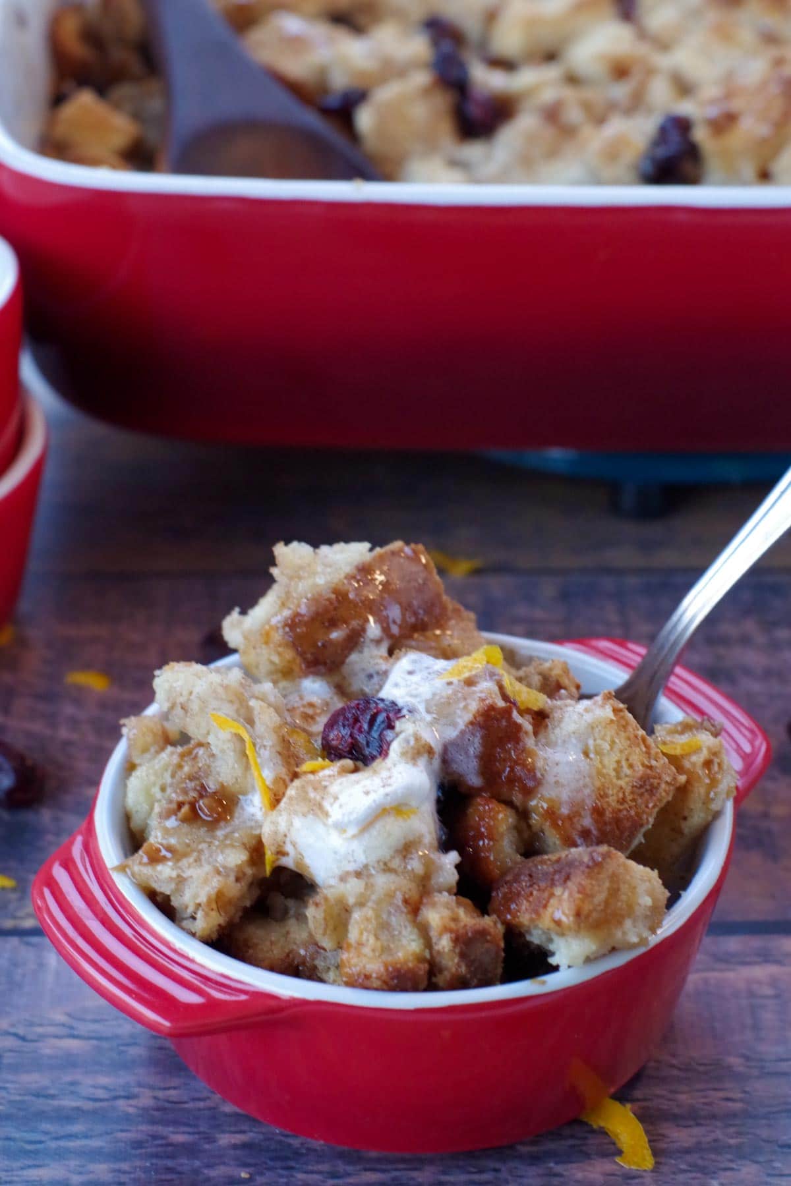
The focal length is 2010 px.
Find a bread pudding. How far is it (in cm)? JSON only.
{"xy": [407, 789], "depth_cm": 31.5}
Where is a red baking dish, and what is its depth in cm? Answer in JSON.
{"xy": [395, 1032], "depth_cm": 30.8}
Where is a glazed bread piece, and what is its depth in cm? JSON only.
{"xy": [347, 613], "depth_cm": 35.8}
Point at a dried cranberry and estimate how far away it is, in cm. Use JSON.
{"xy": [360, 729], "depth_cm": 33.2}
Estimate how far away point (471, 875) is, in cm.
32.9
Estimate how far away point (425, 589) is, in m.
0.367
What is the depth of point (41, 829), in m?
0.416
